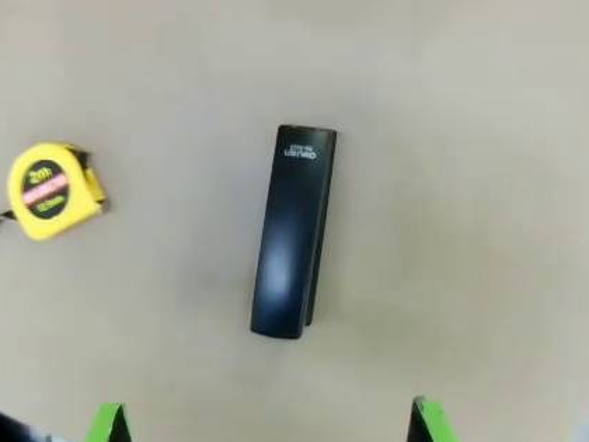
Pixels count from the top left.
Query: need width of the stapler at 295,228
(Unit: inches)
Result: 1.3 in
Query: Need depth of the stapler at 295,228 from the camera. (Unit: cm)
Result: 26.0 cm
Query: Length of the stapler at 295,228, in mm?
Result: 110 mm
